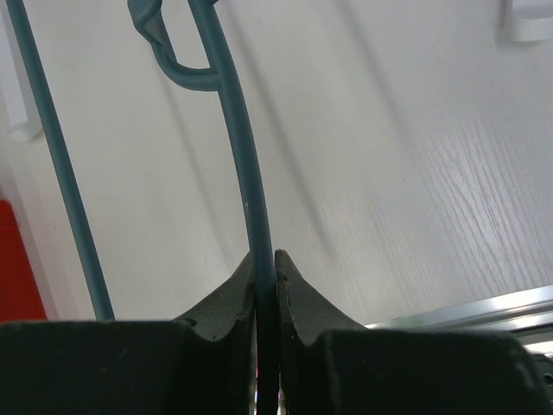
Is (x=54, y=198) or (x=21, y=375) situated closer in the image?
(x=21, y=375)

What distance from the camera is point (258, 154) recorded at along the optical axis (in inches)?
12.64

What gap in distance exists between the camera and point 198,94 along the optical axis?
1.108 ft

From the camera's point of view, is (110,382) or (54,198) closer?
(110,382)

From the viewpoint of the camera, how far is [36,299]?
1.407 ft

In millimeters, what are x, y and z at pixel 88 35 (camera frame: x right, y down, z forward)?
(-213, -199, 379)

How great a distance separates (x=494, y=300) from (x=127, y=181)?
371mm

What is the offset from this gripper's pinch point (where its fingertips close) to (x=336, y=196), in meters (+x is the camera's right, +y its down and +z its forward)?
(0.057, -0.032, 0.151)

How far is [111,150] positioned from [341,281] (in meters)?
0.289

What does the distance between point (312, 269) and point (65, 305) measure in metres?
0.327

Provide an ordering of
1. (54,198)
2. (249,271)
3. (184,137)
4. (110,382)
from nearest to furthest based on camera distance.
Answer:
(110,382)
(249,271)
(184,137)
(54,198)

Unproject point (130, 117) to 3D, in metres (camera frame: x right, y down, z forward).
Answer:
(-0.160, -0.102, 0.368)

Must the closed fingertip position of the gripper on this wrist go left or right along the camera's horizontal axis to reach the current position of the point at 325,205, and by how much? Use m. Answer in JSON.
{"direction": "right", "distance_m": 0.047}

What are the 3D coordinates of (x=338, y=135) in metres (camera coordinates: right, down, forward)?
(0.054, -0.065, 0.295)

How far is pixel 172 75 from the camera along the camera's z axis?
115mm

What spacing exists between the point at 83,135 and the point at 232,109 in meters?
0.362

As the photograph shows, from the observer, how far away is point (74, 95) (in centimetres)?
39.3

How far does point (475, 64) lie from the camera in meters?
0.257

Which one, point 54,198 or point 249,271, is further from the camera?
point 54,198

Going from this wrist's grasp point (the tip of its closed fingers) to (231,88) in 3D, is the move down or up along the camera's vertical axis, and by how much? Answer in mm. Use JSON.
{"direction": "up", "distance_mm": 58}

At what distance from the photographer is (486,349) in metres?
0.033

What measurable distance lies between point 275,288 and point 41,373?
0.242 ft

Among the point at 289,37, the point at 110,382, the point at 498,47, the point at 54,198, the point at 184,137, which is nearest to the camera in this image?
the point at 110,382

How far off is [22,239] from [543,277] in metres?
0.568

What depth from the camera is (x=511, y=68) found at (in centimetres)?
24.9

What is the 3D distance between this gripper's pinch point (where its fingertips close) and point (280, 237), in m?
0.172

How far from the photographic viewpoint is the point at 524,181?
9.92 inches
